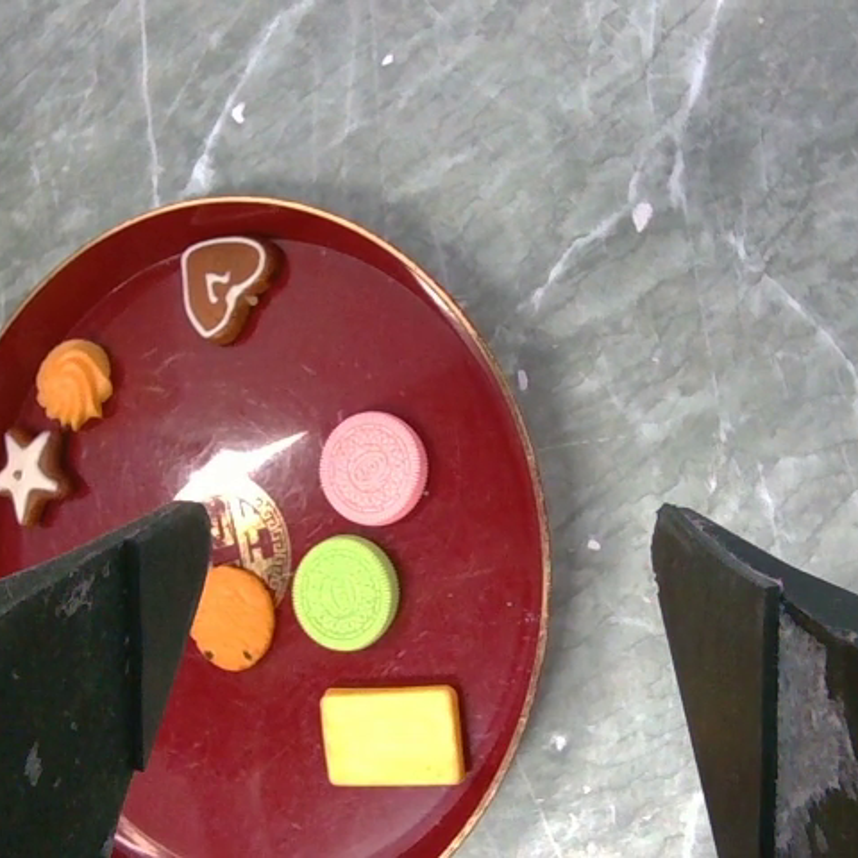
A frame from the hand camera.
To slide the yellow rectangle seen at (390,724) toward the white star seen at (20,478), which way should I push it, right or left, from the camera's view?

left

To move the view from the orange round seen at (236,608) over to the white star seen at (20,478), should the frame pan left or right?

left

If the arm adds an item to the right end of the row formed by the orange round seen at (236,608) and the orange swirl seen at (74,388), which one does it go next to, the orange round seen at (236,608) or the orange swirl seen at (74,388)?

the orange round

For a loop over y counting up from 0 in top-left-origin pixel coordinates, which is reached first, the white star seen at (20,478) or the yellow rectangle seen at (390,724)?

the white star

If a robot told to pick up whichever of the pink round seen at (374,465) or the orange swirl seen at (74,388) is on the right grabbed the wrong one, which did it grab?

the orange swirl

